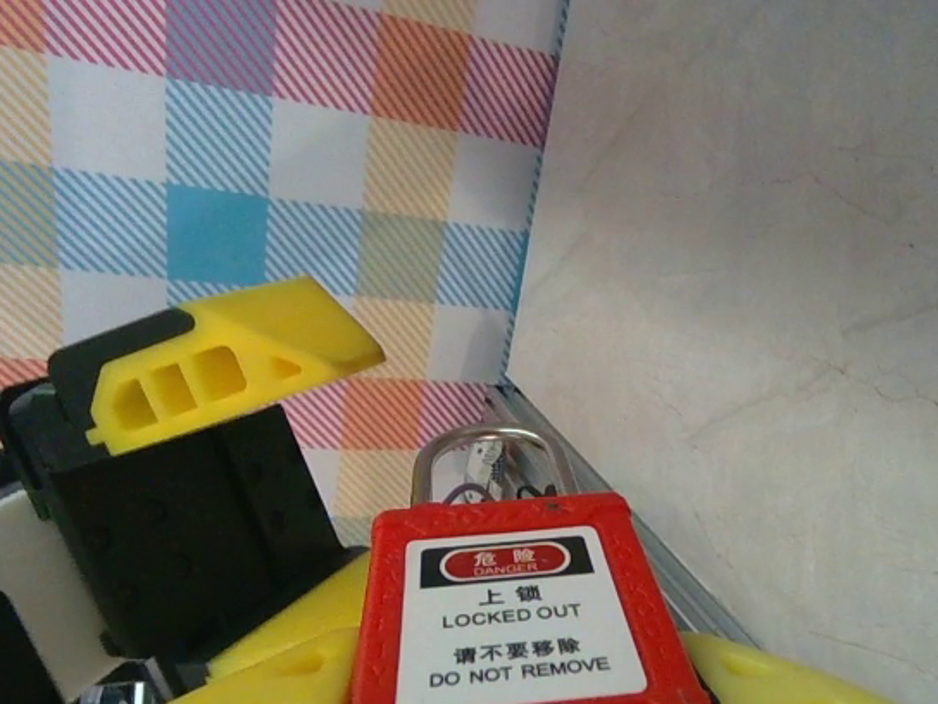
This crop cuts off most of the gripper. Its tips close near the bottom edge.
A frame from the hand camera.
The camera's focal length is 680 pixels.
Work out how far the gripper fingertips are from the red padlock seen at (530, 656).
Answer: About 19 millimeters
